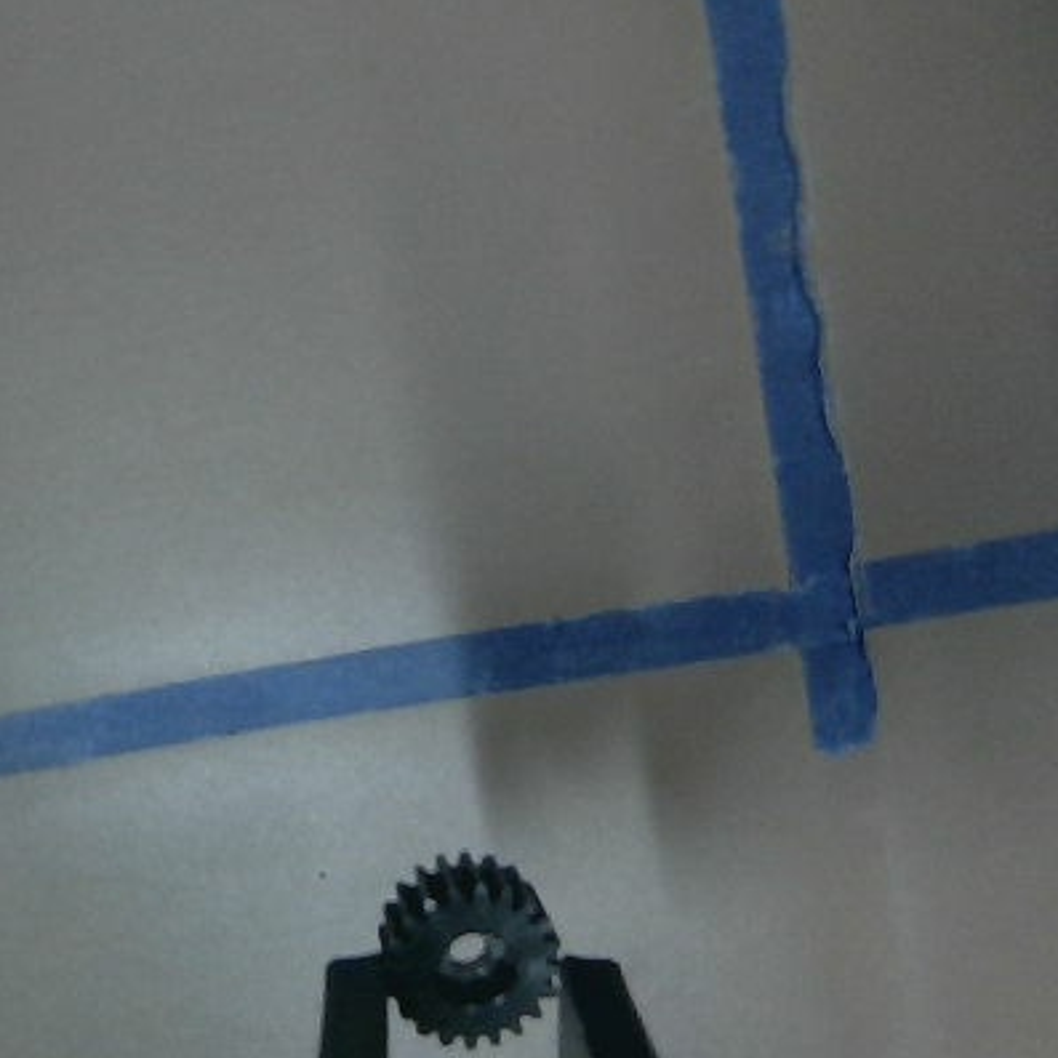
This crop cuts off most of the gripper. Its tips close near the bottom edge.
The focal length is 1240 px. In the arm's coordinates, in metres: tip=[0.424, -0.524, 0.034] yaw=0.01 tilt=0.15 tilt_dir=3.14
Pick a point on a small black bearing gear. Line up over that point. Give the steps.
Small black bearing gear: at (467, 952)
Spot straight below the gripper: (472, 1037)
Offset right in the image ~ -0.001 m
Offset up in the image ~ 0.008 m
Image right, in the arm's axes = (cos(yaw), sin(yaw)) = (cos(0.01), sin(0.01)) = (1.000, 0.010)
Image up, in the arm's axes = (-sin(yaw), cos(yaw)) = (-0.010, 1.000)
Move = offset right * image right + offset up * image up = -0.001 * (1.000, 0.010) + 0.008 * (-0.010, 1.000) = (-0.001, 0.008) m
Target = tip + move = (0.424, -0.524) + (-0.001, 0.008) = (0.423, -0.516) m
Distance to move = sqrt((-0.001)**2 + 0.008**2) = 0.008 m
Lined up before moving (within 0.02 m)? 0.008 < 0.02, so yes
